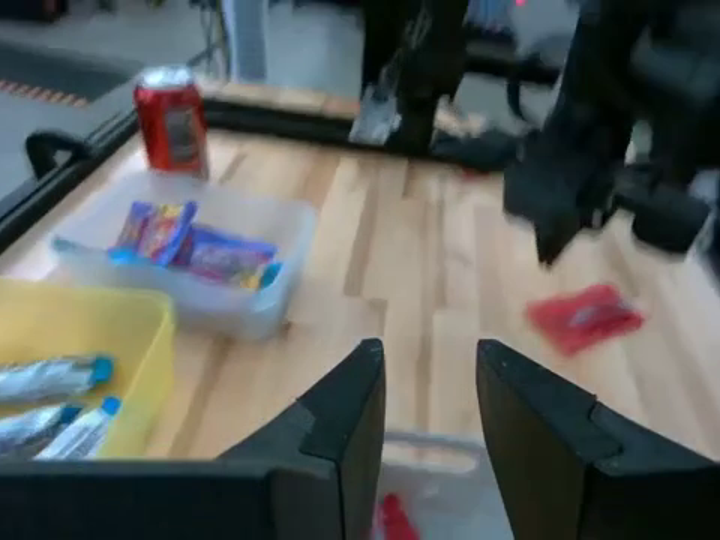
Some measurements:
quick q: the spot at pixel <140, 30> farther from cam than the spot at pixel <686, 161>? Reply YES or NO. YES.
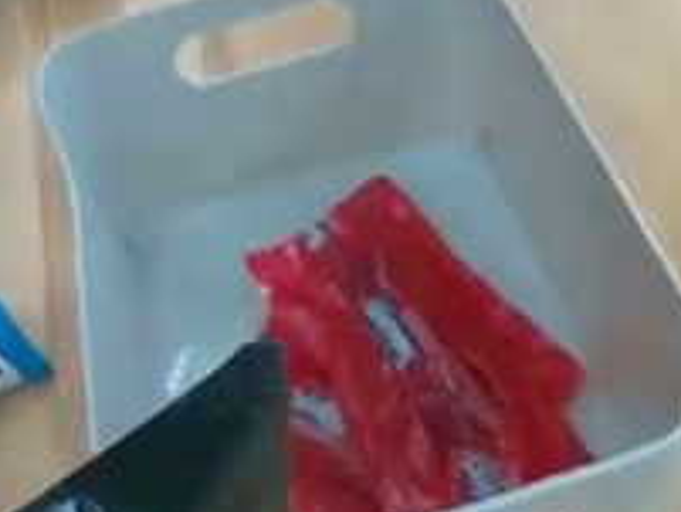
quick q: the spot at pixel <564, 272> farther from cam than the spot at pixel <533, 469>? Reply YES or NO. YES.
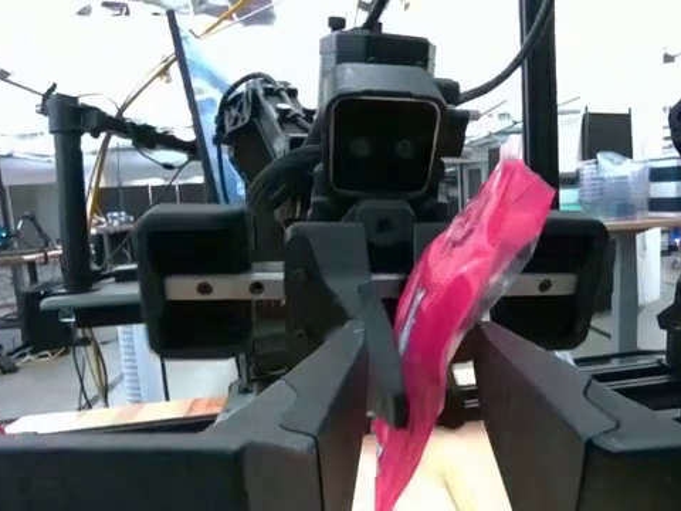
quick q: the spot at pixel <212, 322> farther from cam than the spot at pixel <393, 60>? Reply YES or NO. NO.
